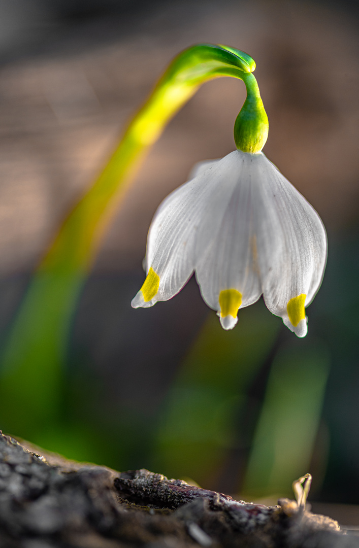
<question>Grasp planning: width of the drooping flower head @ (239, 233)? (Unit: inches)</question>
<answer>0.9 in.</answer>
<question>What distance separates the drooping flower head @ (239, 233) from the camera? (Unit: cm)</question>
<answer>7.1 cm.</answer>
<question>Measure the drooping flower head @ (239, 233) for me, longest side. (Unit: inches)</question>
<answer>1.3 in.</answer>
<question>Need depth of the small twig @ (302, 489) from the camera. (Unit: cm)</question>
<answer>6.8 cm.</answer>
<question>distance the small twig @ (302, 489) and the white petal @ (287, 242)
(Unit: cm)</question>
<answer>3.0 cm.</answer>
